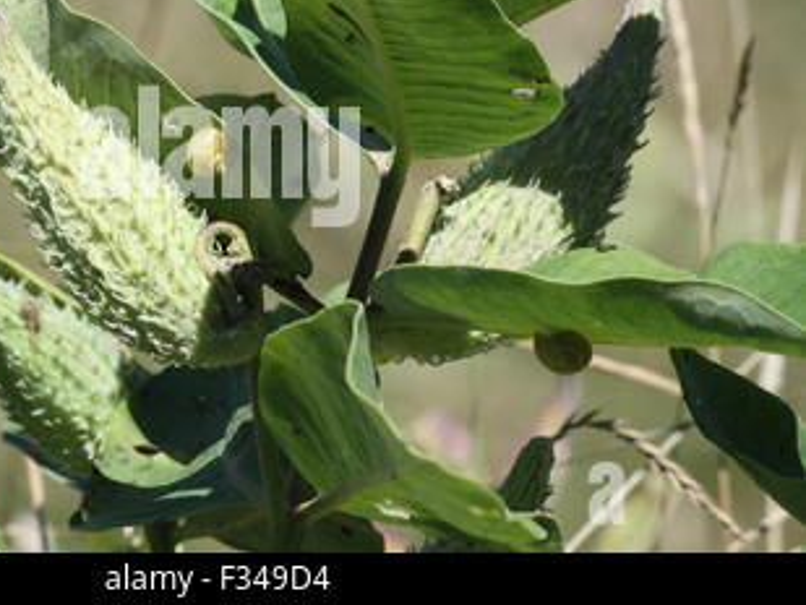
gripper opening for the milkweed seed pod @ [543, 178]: 2.7 centimetres
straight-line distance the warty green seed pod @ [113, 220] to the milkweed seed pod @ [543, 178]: 9.0 centimetres
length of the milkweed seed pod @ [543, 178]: 9.3 centimetres
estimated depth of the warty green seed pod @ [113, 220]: 59.2 centimetres
